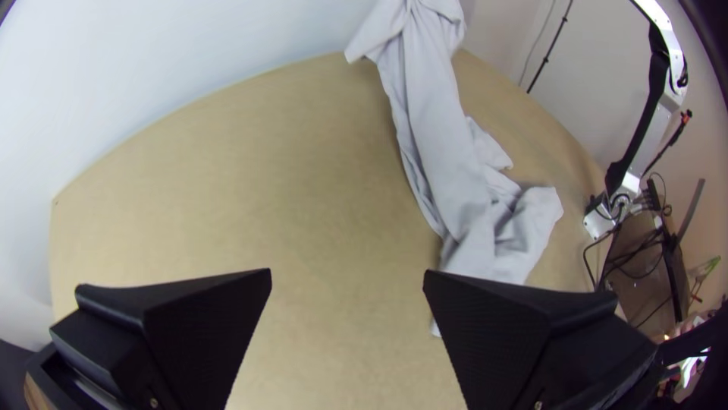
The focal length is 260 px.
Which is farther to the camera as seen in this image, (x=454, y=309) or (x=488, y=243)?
(x=488, y=243)

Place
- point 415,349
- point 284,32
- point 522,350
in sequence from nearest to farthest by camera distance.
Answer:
point 522,350, point 415,349, point 284,32

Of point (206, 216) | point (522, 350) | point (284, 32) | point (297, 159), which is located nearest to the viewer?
point (522, 350)

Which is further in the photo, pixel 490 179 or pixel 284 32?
pixel 284 32

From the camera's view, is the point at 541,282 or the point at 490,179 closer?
the point at 541,282

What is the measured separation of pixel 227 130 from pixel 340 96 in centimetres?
21.3

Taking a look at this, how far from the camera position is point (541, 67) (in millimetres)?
1070

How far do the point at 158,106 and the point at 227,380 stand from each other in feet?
1.768

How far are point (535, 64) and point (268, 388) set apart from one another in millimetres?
1839

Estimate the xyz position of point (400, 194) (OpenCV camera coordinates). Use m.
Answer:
(0.071, -0.018, 0.353)

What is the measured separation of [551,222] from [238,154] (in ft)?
1.637

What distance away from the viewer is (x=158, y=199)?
31.3 cm

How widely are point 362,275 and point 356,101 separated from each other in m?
0.316

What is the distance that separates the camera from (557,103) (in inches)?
43.42

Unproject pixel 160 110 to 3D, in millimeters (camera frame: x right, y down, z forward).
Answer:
(-378, -197, 404)

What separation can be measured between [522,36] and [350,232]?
1.706 meters

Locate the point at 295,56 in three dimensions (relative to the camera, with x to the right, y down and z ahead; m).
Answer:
(-0.122, -0.355, 0.534)

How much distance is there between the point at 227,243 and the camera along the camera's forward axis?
0.294m

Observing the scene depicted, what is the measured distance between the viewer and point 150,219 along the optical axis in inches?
11.63

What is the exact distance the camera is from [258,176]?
0.348m

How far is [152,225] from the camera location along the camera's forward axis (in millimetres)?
292

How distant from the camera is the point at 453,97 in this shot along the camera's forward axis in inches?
11.88

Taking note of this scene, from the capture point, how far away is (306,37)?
1.670 feet
